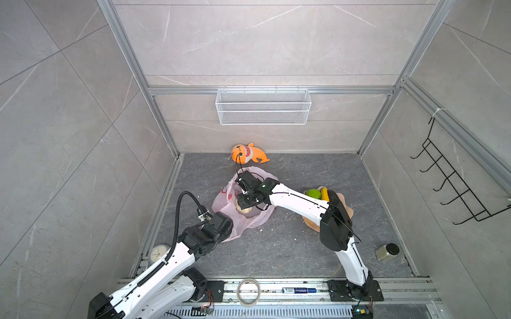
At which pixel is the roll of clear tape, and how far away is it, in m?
(248, 279), 0.761 m
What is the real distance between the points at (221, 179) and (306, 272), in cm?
62.9
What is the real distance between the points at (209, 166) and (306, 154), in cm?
60.4
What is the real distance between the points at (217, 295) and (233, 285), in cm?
6.5
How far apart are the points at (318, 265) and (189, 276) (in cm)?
51.1
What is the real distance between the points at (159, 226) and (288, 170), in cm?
73.9
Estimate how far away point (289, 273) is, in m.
0.794
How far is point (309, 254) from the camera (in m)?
0.843
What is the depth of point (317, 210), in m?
0.540
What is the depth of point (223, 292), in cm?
75.1
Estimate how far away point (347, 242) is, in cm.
56.8
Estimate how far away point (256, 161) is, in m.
1.170
